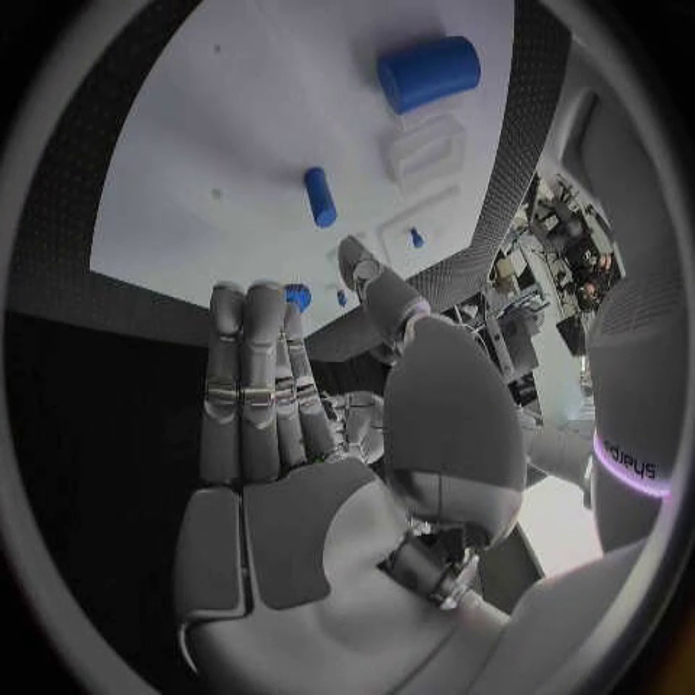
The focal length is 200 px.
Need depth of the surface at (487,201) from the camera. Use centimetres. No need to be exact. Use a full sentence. The surface at (487,201) has a depth from the camera of 21 cm.
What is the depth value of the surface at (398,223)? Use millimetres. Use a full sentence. The camera is separated from the surface at (398,223) by 207 mm.
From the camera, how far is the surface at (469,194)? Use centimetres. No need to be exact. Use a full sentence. Looking through the camera, the surface at (469,194) is about 19 cm away.
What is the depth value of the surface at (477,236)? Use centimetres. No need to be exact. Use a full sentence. The distance from the camera to the surface at (477,236) is 29 cm.
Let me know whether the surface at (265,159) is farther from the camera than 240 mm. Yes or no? No.
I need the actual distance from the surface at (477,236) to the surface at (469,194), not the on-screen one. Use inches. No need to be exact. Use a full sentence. Measured in 3D, the distance from the surface at (477,236) to the surface at (469,194) is 5 in.
